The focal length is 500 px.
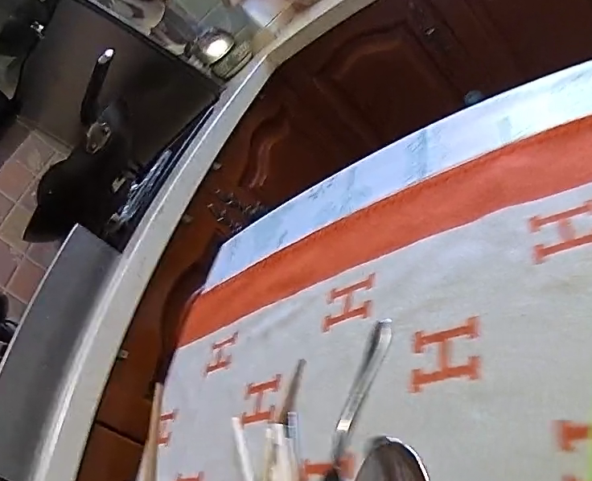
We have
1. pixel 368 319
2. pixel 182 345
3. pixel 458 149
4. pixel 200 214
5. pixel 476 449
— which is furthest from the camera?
pixel 200 214

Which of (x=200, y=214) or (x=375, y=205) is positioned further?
(x=200, y=214)

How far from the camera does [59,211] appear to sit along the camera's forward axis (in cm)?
85.9

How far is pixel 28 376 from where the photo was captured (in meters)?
0.56

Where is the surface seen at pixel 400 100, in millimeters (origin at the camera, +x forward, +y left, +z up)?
(1042, -210, 315)

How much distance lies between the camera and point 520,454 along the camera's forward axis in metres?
0.20

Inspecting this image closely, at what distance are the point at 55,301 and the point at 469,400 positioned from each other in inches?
22.49

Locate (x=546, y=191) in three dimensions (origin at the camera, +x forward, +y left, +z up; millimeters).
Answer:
(304, -165, 40)

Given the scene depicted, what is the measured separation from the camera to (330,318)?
1.261 feet

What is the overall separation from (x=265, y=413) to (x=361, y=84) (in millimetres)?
840

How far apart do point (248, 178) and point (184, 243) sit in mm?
205

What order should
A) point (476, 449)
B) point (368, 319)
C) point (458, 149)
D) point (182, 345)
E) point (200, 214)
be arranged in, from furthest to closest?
point (200, 214)
point (182, 345)
point (458, 149)
point (368, 319)
point (476, 449)

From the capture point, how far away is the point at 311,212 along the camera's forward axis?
0.55 metres

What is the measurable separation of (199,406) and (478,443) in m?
0.32

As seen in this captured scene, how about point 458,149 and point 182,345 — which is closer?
point 458,149

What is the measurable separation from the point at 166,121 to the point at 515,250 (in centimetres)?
94.1

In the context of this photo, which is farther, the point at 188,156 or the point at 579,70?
the point at 188,156

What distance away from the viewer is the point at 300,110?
42.72 inches

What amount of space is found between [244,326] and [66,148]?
944 millimetres

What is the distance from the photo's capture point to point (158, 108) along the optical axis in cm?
105.1

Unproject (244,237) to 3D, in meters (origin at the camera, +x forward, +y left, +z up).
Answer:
(0.660, 0.068, 0.006)

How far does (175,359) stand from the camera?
1.891 feet

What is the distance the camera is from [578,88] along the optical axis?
0.37 metres
